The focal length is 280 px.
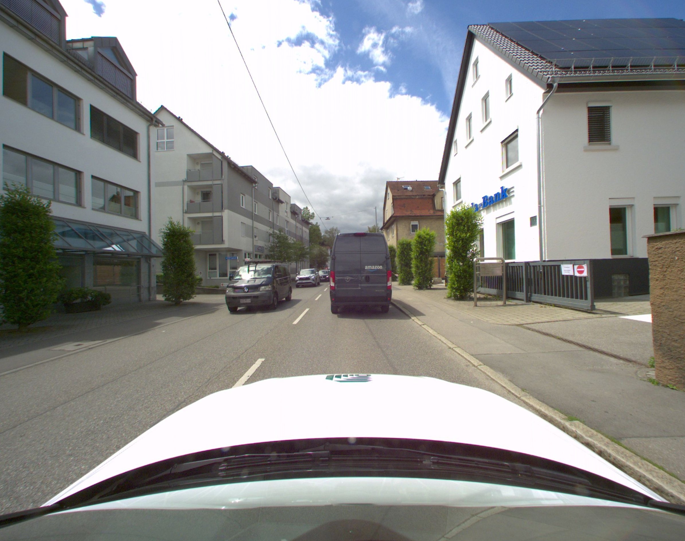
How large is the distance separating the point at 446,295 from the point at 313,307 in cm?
597

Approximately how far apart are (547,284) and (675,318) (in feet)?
21.2

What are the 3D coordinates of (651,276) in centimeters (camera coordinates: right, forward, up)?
(374, 332, -7)

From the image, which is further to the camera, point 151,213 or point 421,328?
point 151,213

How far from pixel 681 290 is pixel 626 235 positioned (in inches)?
346

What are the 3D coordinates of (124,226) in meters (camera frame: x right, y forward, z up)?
(-11.20, 14.40, 2.23)

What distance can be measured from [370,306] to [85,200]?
44.0ft

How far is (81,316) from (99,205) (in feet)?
19.5

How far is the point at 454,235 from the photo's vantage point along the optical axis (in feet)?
37.3

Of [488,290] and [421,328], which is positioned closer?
[421,328]

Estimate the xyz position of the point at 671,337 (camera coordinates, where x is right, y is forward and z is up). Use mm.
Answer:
(3738, 3135, -752)

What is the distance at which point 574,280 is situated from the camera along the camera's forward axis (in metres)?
7.73

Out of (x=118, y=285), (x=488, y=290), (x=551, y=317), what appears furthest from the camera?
(x=118, y=285)

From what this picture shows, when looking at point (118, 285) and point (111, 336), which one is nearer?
point (111, 336)

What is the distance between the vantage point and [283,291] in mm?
12466

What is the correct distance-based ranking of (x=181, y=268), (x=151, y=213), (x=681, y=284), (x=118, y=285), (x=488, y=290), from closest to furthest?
(x=681, y=284)
(x=488, y=290)
(x=181, y=268)
(x=151, y=213)
(x=118, y=285)

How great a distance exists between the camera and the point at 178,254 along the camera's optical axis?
1325 centimetres

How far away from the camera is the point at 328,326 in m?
7.50

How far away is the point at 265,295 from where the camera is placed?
1079cm

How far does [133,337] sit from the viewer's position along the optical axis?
23.5 feet

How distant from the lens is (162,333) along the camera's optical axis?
7553 mm

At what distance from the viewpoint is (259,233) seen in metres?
31.9

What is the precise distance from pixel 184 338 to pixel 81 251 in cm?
866
